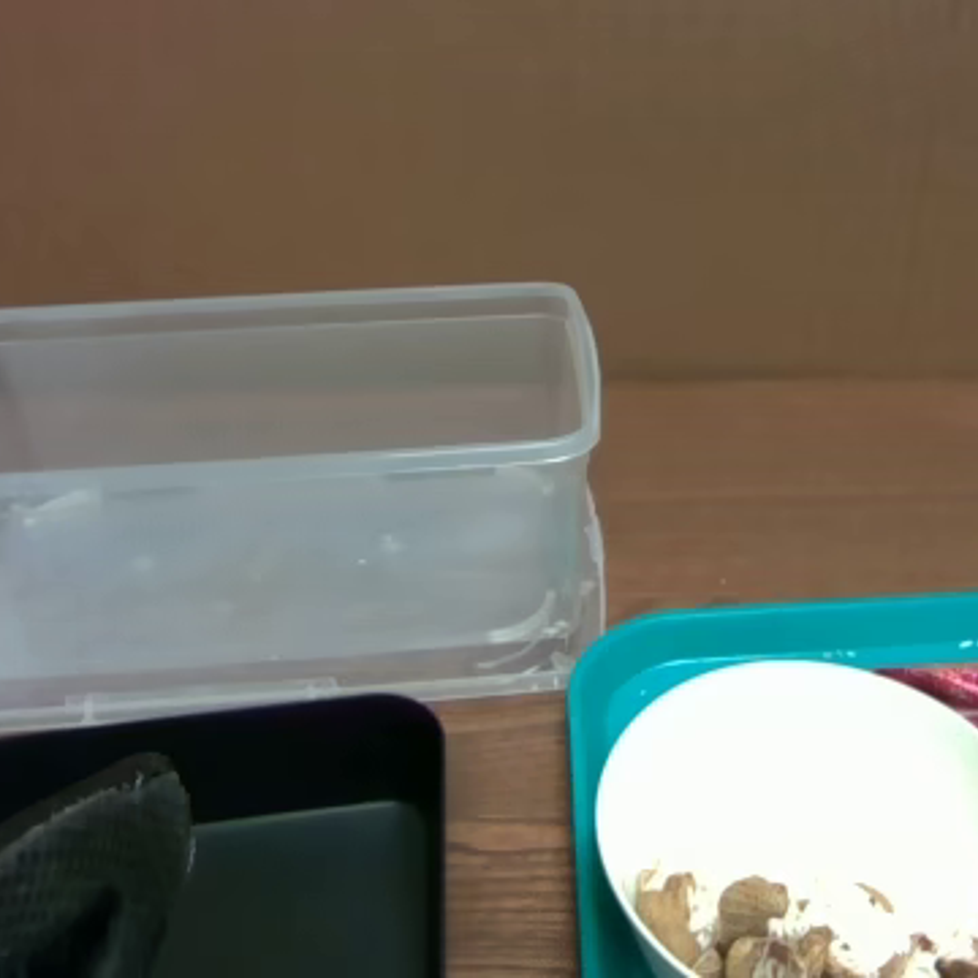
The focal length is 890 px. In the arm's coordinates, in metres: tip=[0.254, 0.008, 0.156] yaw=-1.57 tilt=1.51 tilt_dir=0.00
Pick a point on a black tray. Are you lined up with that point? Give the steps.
Black tray: at (316, 775)
Spot straight below the gripper: below the picture
Error right in the picture ≈ -0.099 m
Error up in the picture ≈ 0.142 m
Picture right, in the arm's axes = (cos(yaw), sin(yaw)) = (cos(-1.57), sin(-1.57)) = (0.001, -1.000)
Picture up, in the arm's axes = (-sin(yaw), cos(yaw)) = (1.000, 0.001)
Move = error right * picture right + error up * picture up = -0.099 * (0.001, -1.000) + 0.142 * (1.000, 0.001) = (0.142, 0.099) m
New position = tip + move = (0.254, 0.008) + (0.142, 0.099) = (0.396, 0.107) m
Length of the move = sqrt(0.142^2 + 0.099^2) = 0.173 m
Lined up (within 0.02 m)? 0.173 >= 0.02, so no
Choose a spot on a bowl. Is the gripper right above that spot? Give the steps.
Bowl: at (791, 772)
Spot straight below the gripper: below the picture
Error right in the picture ≈ 0.057 m
Error up in the picture ≈ 0.133 m
Picture right, in the arm's axes = (cos(yaw), sin(yaw)) = (cos(-1.57), sin(-1.57)) = (0.001, -1.000)
Picture up, in the arm's axes = (-sin(yaw), cos(yaw)) = (1.000, 0.001)
Move = error right * picture right + error up * picture up = 0.057 * (0.001, -1.000) + 0.133 * (1.000, 0.001) = (0.133, -0.057) m
New position = tip + move = (0.254, 0.008) + (0.133, -0.057) = (0.387, -0.049) m
Length of the move = sqrt(0.133^2 + (-0.057)^2) = 0.145 m
Lined up (within 0.02 m)? 0.145 >= 0.02, so no
